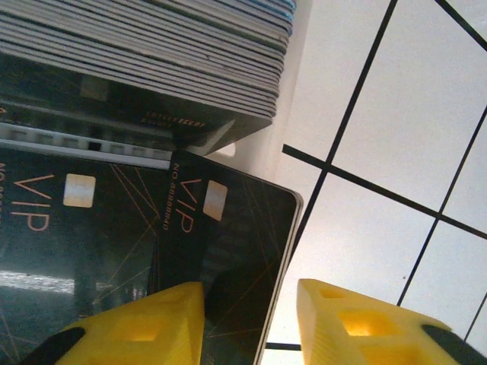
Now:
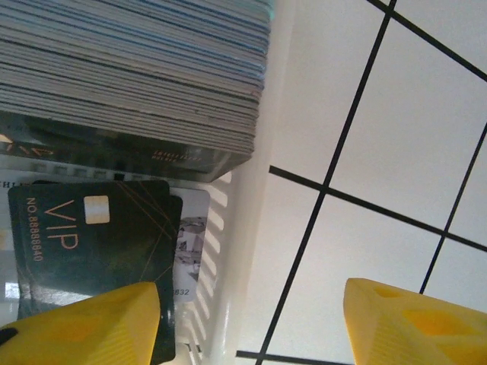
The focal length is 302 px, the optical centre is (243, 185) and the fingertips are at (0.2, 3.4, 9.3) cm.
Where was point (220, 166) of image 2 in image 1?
[218, 136]
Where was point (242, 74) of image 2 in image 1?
[267, 11]
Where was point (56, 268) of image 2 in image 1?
[13, 250]
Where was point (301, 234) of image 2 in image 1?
[300, 216]
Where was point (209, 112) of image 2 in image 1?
[224, 59]
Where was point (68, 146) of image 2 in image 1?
[26, 100]
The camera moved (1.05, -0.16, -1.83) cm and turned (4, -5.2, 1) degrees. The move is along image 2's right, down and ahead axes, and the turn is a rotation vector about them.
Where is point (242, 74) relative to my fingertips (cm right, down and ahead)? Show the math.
Match in image 1: (267, 11)
Lens distortion: small
With the camera's turn undone = (267, 11) rotated by (-4, 5.2, -1) degrees = (291, 36)
Disparity in x = 291 − 242 = 49 px
Pixels from centre = 291 − 243 = 48 px
Depth = (focal length × move right − pixels from centre × move ahead) ÷ disparity = (302 × 1.05 − 48 × (-1.83)) ÷ 49 = (317.1 − (-87.84)) ÷ 49 = 404.94 ÷ 49 = 8.3 cm
Right of the camera = (x − centre x) × depth ÷ focal length = (242 − 243) × 8.3 ÷ 302 = 0.0 cm
Down from the camera = (y − centre y) × depth ÷ focal length = (74 − 185) × 8.3 ÷ 302 = -3.1 cm
Offset = (right, down, depth) − fingertips = (0.0, -3.1, 8.3) − (0.2, 3.4, 9.3) = (-0.2, -6.5, -1.0) cm
Between the fingers? no
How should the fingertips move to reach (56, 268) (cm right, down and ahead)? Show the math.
Match in image 1: (13, 250)
Lens distortion: small
With the camera's turn undone = (13, 250) rotated by (-4, 5.2, -1) degrees = (51, 271)
Disparity in x = 51 − 56 = -5 px, too small to triangulate
Depth by eye ≈ 11.5 cm
Right of the camera = (x − centre x) × depth ÷ focal length = (56 − 243) × 11.5 ÷ 302 = -7.1 cm
Down from the camera = (y − centre y) × depth ÷ focal length = (268 − 185) × 11.5 ÷ 302 = 3.2 cm
Offset = (right, down, depth) − fingertips = (-7.1, 3.2, 11.5) − (0.2, 3.4, 9.3) = (-7.3, -0.2, 2.2) cm
Between the fingers? no
